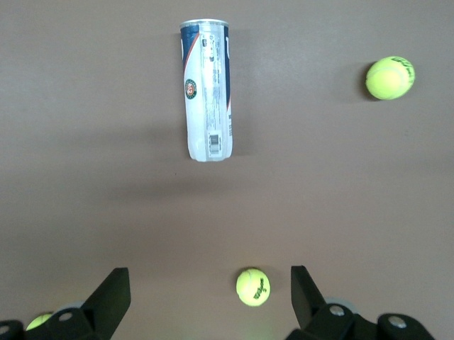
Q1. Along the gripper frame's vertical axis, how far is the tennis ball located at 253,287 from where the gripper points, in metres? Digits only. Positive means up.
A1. -0.207

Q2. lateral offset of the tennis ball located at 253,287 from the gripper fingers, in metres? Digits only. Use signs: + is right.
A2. +0.062

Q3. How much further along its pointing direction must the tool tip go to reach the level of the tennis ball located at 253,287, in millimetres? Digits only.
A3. 342

